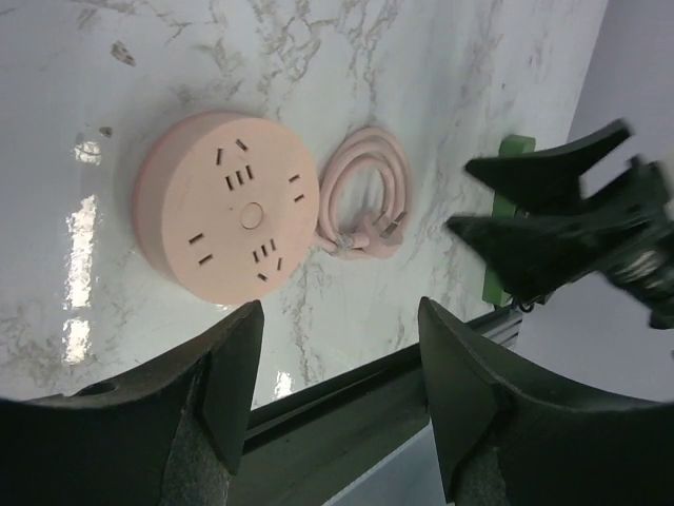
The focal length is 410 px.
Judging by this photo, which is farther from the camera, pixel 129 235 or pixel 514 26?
pixel 514 26

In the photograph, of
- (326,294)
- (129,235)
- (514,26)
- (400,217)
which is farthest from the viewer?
(514,26)

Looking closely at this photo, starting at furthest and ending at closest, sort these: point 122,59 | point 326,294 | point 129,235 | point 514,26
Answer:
point 514,26 > point 326,294 > point 129,235 > point 122,59

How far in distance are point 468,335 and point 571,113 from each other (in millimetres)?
756

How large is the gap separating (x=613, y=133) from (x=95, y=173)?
0.338 meters

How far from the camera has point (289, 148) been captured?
0.223 m

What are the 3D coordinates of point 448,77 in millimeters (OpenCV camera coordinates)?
(97, -163, 377)

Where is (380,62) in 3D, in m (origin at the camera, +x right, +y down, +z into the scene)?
(0.028, -0.141, 0.302)

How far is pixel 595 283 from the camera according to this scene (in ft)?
2.550

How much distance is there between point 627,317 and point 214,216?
811 millimetres

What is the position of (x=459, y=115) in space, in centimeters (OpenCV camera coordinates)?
(11.7, -14.0, 41.4)

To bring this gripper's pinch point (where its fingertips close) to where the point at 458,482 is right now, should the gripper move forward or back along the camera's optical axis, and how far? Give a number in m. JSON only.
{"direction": "back", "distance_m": 0.053}

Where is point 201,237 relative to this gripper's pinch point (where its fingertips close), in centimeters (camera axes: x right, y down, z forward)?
(-6.6, -2.7, 4.9)

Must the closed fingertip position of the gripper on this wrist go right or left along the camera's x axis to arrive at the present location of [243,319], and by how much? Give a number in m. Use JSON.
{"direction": "left", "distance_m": 0.027}

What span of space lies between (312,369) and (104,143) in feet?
0.780

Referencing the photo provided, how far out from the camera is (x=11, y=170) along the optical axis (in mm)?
159

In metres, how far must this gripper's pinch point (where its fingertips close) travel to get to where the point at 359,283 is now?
0.217

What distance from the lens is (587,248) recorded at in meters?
0.253

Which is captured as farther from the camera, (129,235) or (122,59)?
(129,235)

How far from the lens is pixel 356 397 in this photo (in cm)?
42.0

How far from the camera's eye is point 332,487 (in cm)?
43.0

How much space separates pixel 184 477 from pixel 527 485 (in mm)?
60

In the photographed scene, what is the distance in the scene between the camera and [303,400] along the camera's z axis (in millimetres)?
358

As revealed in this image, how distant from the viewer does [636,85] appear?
2.351 ft

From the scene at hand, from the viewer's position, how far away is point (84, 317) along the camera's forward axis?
0.196m

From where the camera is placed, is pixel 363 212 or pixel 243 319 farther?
pixel 363 212

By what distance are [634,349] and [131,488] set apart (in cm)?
89.7
